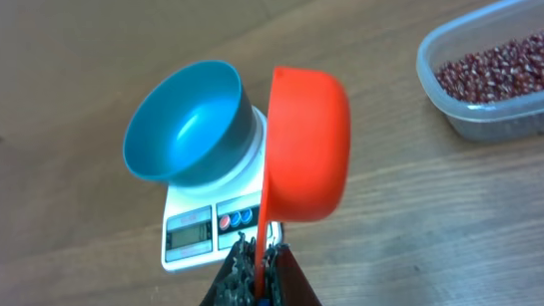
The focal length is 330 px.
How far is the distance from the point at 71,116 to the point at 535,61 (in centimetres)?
85.5

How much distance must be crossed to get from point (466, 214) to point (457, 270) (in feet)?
0.16

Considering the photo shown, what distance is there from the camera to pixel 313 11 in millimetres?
547

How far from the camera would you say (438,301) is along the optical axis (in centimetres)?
26.2

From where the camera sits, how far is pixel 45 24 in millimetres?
594

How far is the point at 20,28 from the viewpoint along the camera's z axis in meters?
0.60

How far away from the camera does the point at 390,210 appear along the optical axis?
0.32 metres

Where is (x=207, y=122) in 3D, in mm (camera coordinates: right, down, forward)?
(-88, -42, 441)

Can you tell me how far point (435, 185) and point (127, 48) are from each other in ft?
2.00

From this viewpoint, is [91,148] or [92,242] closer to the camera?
[92,242]

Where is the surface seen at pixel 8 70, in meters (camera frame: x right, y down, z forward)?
(-0.561, -0.177, 0.675)

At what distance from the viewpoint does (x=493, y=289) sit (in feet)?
0.82

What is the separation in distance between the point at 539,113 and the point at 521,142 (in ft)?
0.20

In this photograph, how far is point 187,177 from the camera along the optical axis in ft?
1.11

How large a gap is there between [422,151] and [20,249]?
25.74 inches

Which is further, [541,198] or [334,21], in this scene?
[334,21]

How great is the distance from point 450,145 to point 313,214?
0.28 meters

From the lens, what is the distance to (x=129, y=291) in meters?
0.41

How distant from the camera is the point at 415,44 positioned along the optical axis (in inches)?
16.17

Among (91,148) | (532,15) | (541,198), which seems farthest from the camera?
(91,148)

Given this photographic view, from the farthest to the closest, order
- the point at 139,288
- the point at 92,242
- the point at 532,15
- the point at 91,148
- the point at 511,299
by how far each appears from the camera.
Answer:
the point at 91,148 → the point at 92,242 → the point at 139,288 → the point at 532,15 → the point at 511,299

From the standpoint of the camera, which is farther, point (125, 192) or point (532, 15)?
point (125, 192)

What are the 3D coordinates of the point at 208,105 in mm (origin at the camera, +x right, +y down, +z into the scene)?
(-88, -66, 446)
